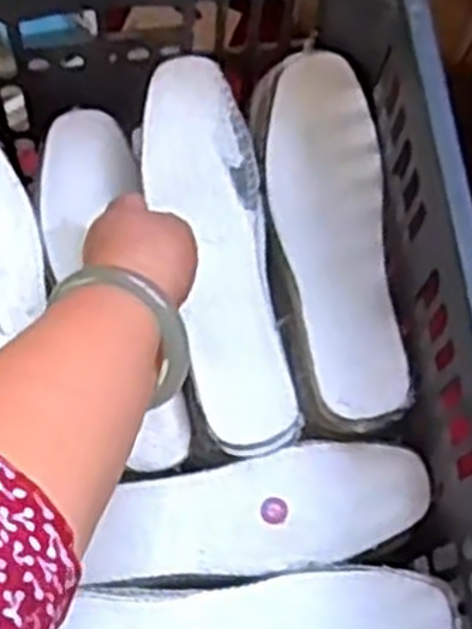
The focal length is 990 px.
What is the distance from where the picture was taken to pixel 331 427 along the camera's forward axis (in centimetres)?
57.6

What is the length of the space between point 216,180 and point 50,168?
0.107 metres

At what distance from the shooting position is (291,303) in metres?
0.611

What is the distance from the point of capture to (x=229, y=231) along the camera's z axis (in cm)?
60.7

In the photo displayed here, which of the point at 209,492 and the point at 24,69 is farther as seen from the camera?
the point at 24,69

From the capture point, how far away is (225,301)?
0.592 m

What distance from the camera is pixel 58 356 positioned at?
41.2 cm

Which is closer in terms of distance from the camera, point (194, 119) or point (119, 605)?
point (119, 605)

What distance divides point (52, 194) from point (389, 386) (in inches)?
9.40

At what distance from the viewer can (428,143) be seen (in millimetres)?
538

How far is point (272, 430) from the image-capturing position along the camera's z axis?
0.571 metres

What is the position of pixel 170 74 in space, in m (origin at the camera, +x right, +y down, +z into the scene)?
(-0.040, -0.142, 0.612)

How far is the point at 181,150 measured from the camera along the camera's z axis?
0.607 metres

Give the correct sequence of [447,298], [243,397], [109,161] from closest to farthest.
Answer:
[447,298] < [243,397] < [109,161]

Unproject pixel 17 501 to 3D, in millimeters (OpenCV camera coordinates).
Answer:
(-75, 64, 332)

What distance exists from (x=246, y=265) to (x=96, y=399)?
0.704 ft

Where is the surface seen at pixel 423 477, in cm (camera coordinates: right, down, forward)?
(10.8, 9.3, 56.5)

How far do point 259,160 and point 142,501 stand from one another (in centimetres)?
22.3

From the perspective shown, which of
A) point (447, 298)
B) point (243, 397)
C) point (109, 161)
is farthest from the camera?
point (109, 161)

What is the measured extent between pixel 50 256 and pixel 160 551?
0.634 feet

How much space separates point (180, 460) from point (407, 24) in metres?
0.272

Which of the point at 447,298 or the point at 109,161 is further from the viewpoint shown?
the point at 109,161

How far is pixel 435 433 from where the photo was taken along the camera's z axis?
0.554 m
